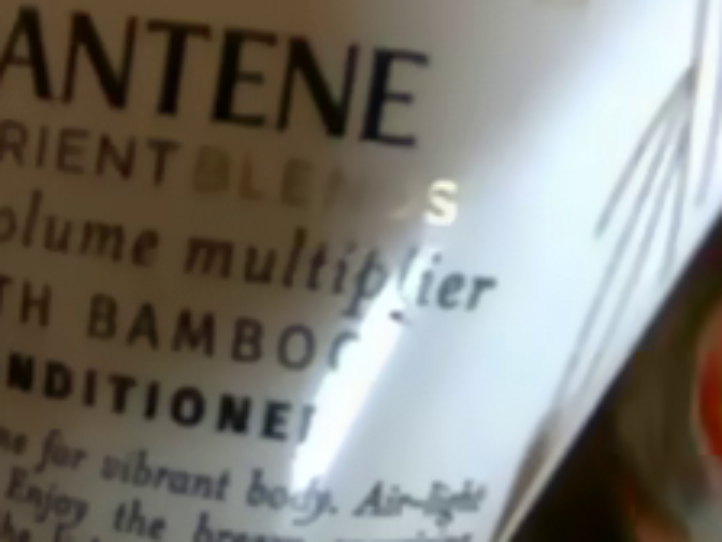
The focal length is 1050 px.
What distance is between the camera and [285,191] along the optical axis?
5.3cm

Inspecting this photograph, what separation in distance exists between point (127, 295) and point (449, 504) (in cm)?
2.2

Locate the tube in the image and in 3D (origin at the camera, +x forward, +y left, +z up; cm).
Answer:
(185, 217), at (5.2, 0.9, 0.3)

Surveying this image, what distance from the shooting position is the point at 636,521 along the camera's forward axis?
17.7 centimetres

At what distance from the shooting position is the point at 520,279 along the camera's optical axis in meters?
0.058

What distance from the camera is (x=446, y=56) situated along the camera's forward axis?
0.054 metres

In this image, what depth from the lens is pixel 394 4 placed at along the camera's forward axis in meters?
0.052

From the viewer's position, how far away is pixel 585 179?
0.191 ft

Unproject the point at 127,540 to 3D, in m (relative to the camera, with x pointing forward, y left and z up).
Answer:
(0.054, 0.012, -0.014)

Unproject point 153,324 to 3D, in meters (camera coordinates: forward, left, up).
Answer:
(0.053, 0.011, -0.003)

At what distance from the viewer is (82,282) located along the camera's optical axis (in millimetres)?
52

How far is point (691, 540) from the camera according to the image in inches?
6.56

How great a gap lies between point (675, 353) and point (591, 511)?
68 millimetres
